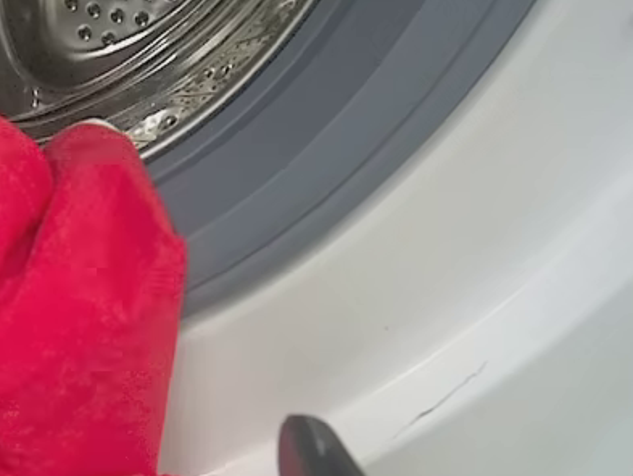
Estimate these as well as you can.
### closest to cam between point [351, 315] and point [152, 396]? Tell me briefly.
Between point [351, 315] and point [152, 396], the one closer to the camera is point [152, 396].

### how far away is point [28, 388] from the camera in this shot
Tell me briefly.
From the viewpoint of this photo, point [28, 388] is 20.0 cm away.

### How far does point [49, 320] lie from the point of view of this shot? Tell me briefly.
The camera sees point [49, 320] at a depth of 20.2 cm.

### Please report the distance between the lens and point [467, 144]. Tell me briefly.
From where the picture was taken, point [467, 144] is about 23.7 cm away.

